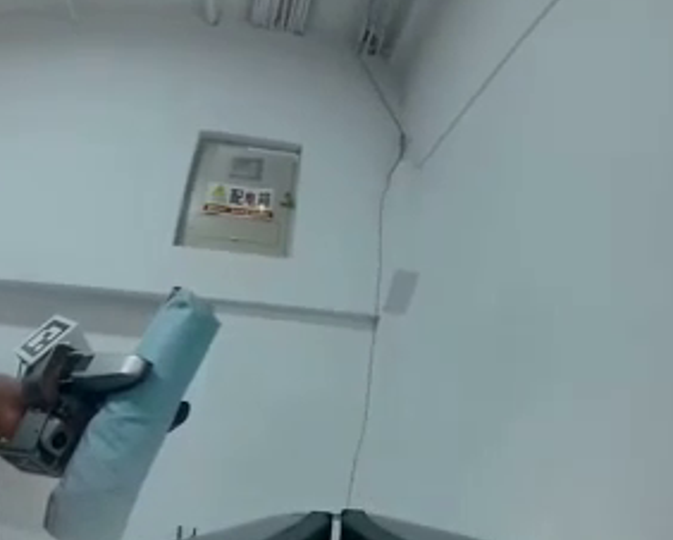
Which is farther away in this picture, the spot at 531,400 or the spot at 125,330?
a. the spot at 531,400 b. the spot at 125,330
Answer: b
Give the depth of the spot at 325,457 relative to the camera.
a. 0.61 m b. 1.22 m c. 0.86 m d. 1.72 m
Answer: b
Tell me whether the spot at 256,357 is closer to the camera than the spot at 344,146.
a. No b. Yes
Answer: b
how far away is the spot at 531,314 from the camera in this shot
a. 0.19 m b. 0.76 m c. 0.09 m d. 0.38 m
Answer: b
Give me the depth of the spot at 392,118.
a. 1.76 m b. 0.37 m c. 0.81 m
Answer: a
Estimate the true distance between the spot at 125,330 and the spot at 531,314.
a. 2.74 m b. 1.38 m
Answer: b
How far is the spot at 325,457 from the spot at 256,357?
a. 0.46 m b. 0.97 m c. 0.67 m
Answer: a
